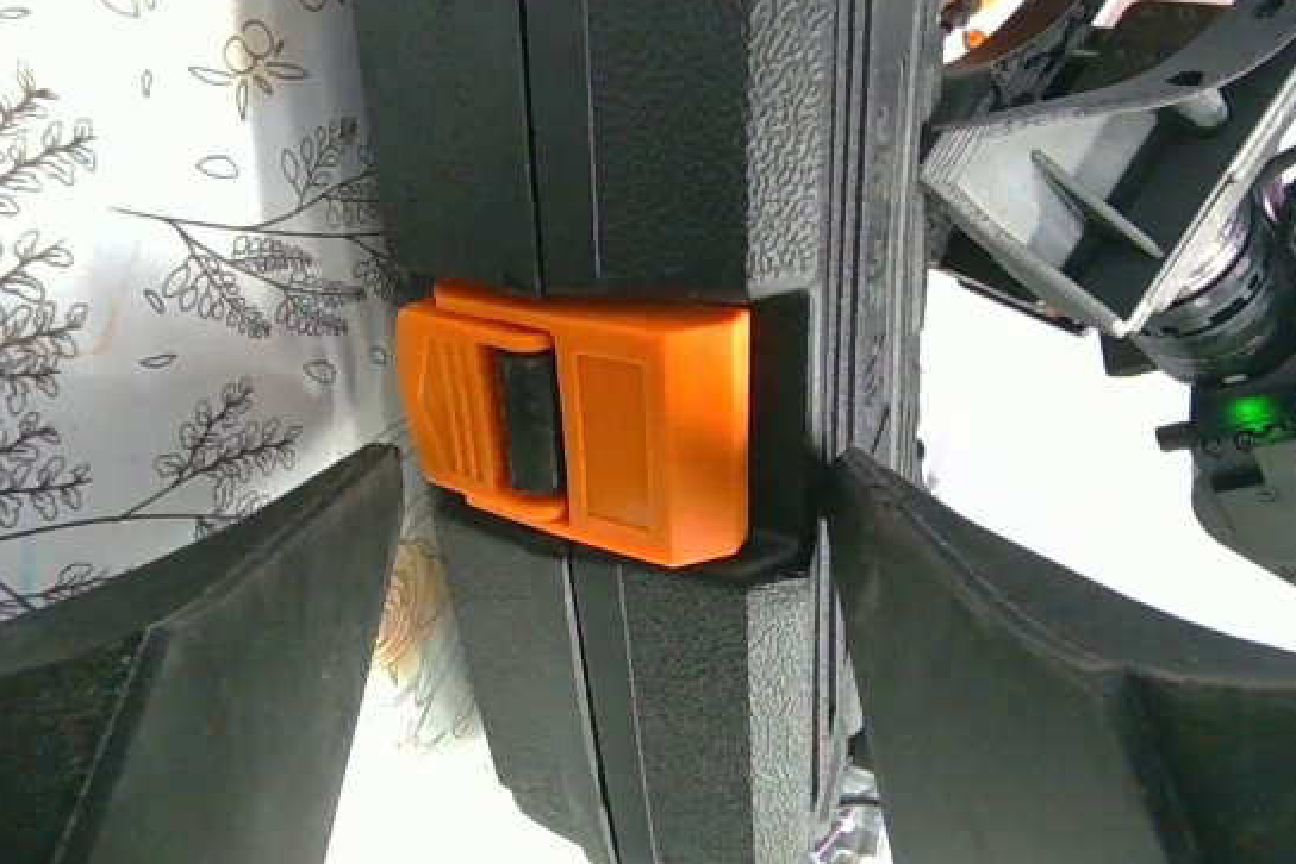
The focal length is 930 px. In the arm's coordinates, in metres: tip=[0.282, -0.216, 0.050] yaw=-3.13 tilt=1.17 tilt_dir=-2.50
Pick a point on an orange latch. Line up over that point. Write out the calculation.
Orange latch: at (651, 372)
Spot straight below the gripper: (609, 463)
Gap right in the image ≈ -0.016 m (as if seen from straight overhead; perspective puts the point's pixel right of the landing spot)
Gap up in the image ≈ 0.023 m
Image right, in the arm's axes = (cos(yaw), sin(yaw)) = (cos(-3.13), sin(-3.13)) = (-1.000, -0.012)
Image up, in the arm's axes = (-sin(yaw), cos(yaw)) = (0.012, -1.000)
Move = gap right × image right + gap up × image up = -0.016 × (-1.000, -0.012) + 0.023 × (0.012, -1.000) = (0.016, -0.023) m
Target = tip + move = (0.282, -0.216) + (0.016, -0.023) = (0.298, -0.239) m
Distance to move = √(0.016² + (-0.023)²) = 0.028 m
Lined up before moving (within 0.02 m)? 0.028 ≥ 0.02, so no
